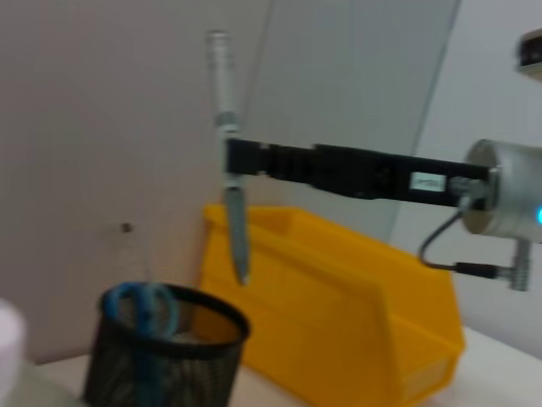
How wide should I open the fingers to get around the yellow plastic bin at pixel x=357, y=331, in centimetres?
23.6
